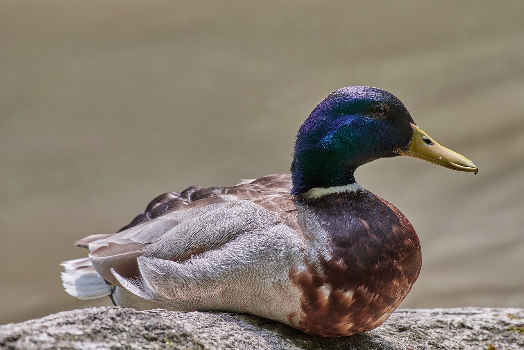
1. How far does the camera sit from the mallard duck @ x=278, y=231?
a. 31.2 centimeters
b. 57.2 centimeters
b. 57.2 centimeters
